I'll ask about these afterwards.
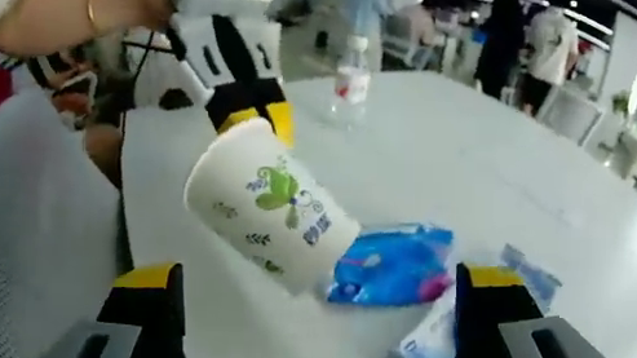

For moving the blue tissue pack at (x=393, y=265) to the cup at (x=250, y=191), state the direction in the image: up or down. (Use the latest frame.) up
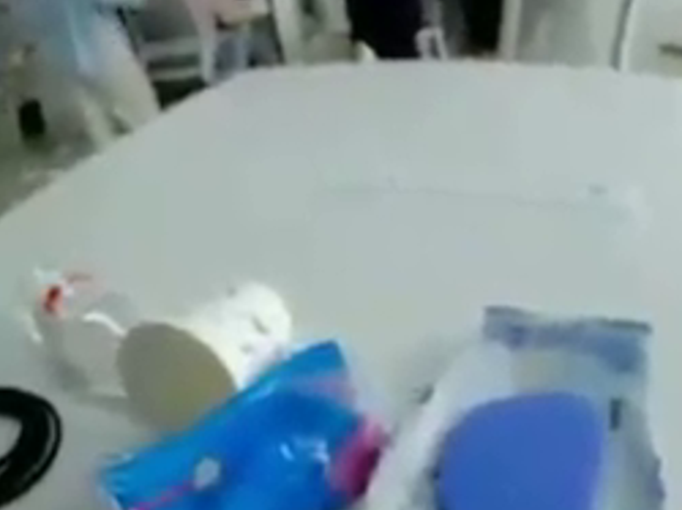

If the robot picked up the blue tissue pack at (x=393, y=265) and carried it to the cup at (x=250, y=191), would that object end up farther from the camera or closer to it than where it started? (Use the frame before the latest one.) closer
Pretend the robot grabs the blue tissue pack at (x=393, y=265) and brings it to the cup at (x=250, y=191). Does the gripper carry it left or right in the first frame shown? left
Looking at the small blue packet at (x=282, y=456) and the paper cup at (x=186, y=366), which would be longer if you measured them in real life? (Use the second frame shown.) small blue packet
